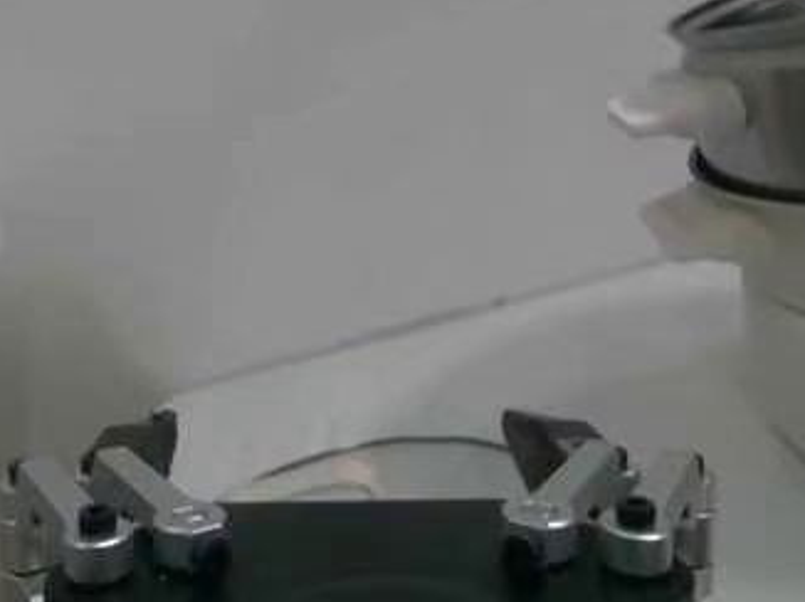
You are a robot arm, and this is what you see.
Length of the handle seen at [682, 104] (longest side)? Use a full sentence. The estimate for the length of the handle seen at [682, 104] is 2.5 inches.
